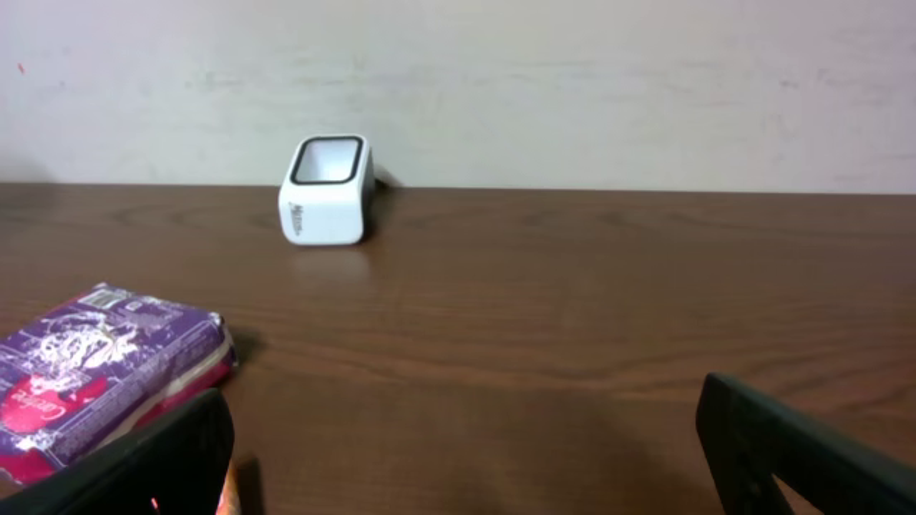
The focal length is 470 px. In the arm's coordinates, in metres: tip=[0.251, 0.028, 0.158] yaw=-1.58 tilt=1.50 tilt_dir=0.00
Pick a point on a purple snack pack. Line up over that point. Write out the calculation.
Purple snack pack: at (125, 351)
Spot straight below the gripper: below the image
Error right in the image ≈ -0.206 m
Error up in the image ≈ 0.149 m
Image right, in the arm's axes = (cos(yaw), sin(yaw)) = (cos(-1.58), sin(-1.58)) = (-0.009, -1.000)
Image up, in the arm's axes = (-sin(yaw), cos(yaw)) = (1.000, -0.009)
Move = error right × image right + error up × image up = -0.206 × (-0.009, -1.000) + 0.149 × (1.000, -0.009) = (0.151, 0.205) m
New position = tip + move = (0.251, 0.028) + (0.151, 0.205) = (0.402, 0.233) m
Distance to move = √(0.151² + 0.205²) = 0.255 m
Lined up already (within 0.02 m)? 0.255 ≥ 0.02, so no
